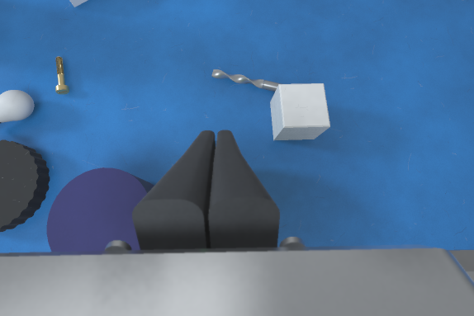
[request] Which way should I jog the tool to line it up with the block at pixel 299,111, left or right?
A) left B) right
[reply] B
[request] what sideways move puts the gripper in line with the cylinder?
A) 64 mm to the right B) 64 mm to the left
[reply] B
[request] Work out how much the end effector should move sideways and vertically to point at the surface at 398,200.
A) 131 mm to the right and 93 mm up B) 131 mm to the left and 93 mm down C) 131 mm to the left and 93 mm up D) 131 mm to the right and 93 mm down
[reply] D
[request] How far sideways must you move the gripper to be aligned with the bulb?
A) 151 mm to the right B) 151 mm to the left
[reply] B
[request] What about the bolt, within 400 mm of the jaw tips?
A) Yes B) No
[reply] A
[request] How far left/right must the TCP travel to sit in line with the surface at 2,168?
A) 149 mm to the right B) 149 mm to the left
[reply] B
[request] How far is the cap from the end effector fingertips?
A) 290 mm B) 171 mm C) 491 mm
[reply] B
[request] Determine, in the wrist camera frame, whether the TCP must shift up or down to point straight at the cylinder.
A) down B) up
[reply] A
